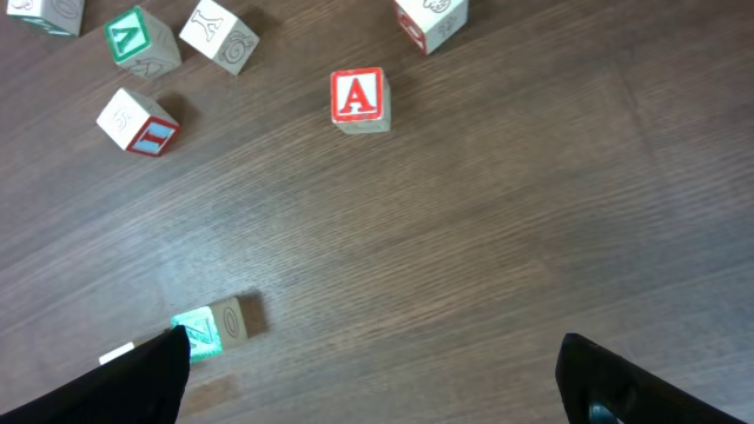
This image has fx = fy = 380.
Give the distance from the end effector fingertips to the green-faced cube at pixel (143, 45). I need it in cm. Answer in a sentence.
I estimate 25.3 cm.

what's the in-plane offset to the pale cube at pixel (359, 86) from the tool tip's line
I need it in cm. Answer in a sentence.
Move 0.8 cm to the left and 4.6 cm up.

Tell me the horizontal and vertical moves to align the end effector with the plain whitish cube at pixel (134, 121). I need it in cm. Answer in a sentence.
You'd go 15.4 cm to the left and 2.2 cm up.

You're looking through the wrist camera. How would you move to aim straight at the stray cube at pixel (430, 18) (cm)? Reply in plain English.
3.1 cm to the right and 8.1 cm up, then it's aligned.

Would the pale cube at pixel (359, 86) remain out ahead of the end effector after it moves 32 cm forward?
no

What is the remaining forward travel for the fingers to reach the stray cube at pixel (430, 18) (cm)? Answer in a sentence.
I'd say 16.2 cm.

